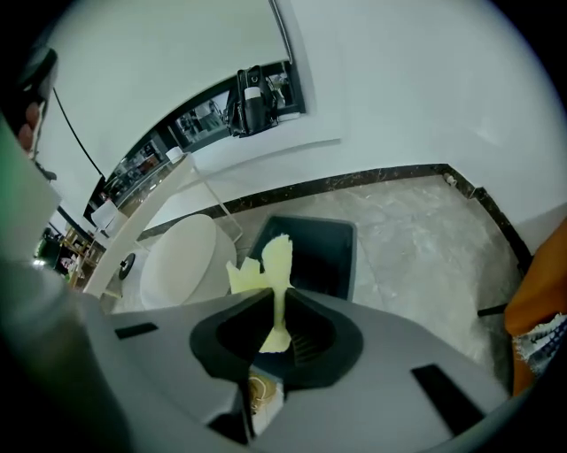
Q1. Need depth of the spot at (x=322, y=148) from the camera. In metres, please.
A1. 0.540 metres.

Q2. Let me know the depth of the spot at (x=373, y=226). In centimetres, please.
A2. 51.6 centimetres.

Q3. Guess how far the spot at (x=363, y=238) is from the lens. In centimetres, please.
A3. 49.9 centimetres.

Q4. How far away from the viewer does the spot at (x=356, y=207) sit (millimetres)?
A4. 605 millimetres.

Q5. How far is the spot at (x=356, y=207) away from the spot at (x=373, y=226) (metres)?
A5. 0.133 metres.

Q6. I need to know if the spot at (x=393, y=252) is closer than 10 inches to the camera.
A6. No.

